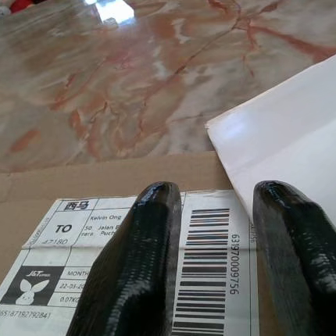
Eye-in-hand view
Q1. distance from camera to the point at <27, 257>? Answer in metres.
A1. I'd say 0.146 m.

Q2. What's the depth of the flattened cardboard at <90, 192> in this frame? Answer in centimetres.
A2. Somewhere near 17.2 cm.

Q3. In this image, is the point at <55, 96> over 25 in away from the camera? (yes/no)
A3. no

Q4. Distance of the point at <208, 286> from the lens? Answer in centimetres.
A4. Close to 10.9 cm.

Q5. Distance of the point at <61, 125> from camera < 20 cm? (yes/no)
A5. no

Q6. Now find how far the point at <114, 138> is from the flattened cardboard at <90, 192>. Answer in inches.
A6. approx 2.0 in

